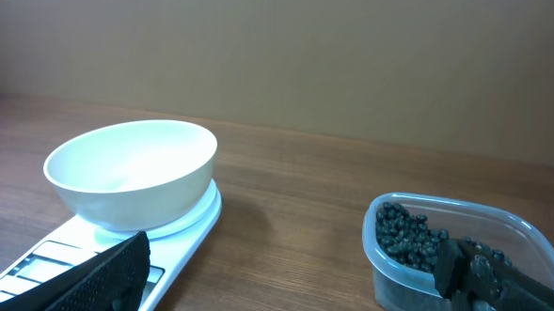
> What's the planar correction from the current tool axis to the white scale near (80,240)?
Left: 22.6 centimeters, down: 15.2 centimeters
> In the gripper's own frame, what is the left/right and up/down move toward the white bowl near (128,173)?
Left: 21.9 centimeters, down: 12.8 centimeters
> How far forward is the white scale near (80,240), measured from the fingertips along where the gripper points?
16.8 centimeters
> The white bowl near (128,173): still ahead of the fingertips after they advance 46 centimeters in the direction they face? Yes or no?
No
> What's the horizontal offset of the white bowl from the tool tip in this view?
Left: 21.9 centimeters
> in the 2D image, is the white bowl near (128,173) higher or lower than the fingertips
Higher
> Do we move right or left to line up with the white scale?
Left
